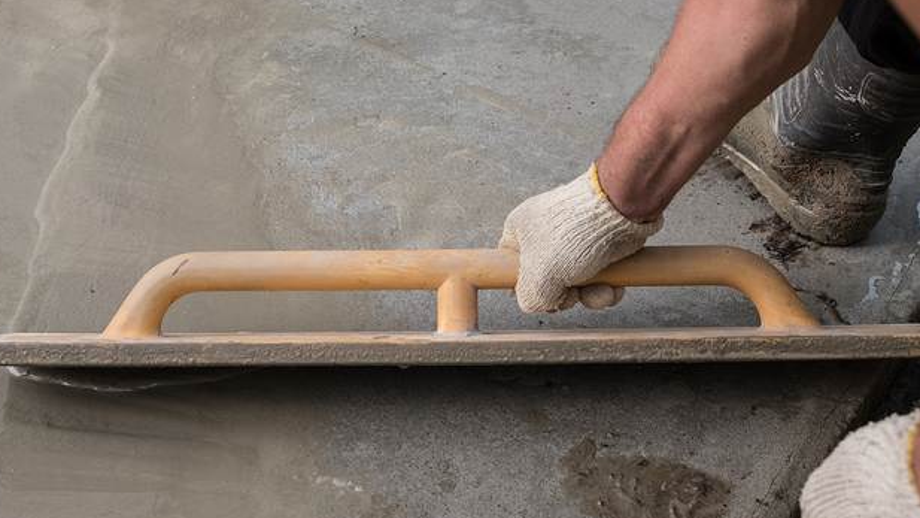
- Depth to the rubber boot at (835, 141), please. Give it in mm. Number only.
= 1137
